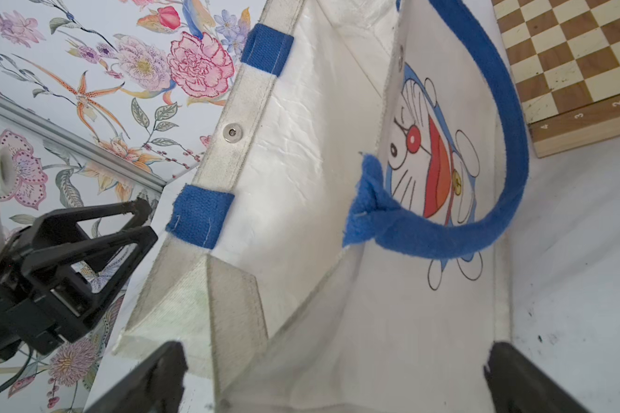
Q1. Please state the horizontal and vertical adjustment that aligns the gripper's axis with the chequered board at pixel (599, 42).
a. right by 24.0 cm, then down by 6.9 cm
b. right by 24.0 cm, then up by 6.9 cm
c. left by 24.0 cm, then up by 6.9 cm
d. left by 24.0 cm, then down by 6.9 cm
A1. b. right by 24.0 cm, then up by 6.9 cm

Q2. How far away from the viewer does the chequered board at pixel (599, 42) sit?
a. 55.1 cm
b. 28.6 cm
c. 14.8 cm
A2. b. 28.6 cm

